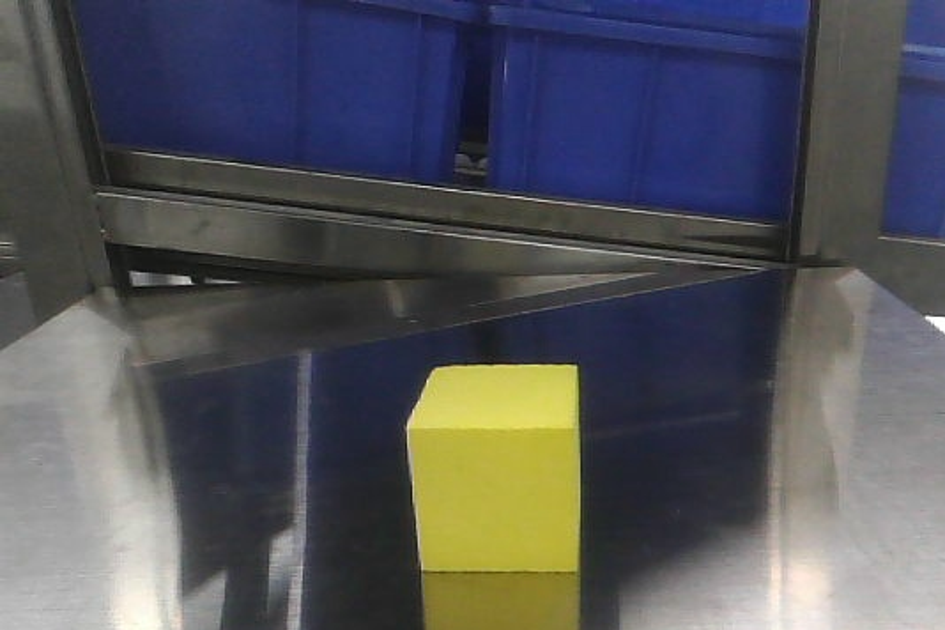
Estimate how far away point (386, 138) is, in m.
0.781
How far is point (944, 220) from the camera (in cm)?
81.3
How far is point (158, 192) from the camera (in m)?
0.722
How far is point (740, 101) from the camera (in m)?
0.764
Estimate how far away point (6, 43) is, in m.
0.638
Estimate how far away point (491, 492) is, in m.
0.314
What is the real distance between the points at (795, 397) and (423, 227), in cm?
35.6
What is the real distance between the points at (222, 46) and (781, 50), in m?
0.475
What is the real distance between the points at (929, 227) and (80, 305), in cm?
74.5
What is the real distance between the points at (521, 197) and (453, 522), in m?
0.507
